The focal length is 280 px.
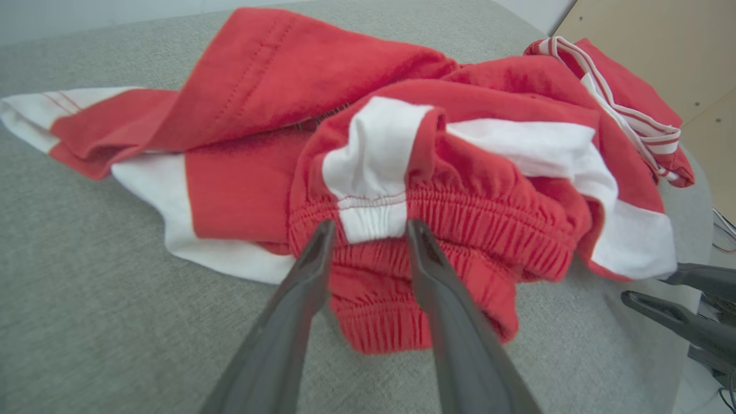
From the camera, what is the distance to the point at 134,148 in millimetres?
86

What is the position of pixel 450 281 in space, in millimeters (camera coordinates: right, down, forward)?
(22, 21, 72)

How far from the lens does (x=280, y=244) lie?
10.4 cm

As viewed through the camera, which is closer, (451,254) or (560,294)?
(451,254)

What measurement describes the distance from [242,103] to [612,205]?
0.499 feet

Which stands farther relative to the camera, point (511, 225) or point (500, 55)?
point (500, 55)

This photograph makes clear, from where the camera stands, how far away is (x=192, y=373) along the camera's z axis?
3.62 inches

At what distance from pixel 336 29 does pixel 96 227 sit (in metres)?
0.125

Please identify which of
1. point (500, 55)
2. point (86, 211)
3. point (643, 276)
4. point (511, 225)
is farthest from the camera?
point (500, 55)

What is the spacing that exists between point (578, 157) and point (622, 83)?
0.259 meters

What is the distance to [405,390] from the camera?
4.20 inches

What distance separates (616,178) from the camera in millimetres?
131

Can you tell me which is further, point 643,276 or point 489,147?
point 643,276

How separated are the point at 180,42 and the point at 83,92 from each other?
121mm

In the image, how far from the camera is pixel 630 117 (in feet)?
0.797

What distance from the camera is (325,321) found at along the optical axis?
4.35 inches

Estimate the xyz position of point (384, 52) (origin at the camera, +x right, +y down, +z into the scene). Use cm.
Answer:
(0.9, -6.2, 11.7)

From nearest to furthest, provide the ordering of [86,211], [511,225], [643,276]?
[511,225], [86,211], [643,276]

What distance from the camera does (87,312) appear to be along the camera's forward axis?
93mm

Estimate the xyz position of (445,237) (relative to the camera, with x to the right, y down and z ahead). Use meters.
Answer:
(0.028, 0.013, 0.095)

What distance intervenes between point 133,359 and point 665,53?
1325 millimetres

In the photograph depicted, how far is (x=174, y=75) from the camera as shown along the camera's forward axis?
6.75 inches

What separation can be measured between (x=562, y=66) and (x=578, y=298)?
126 mm
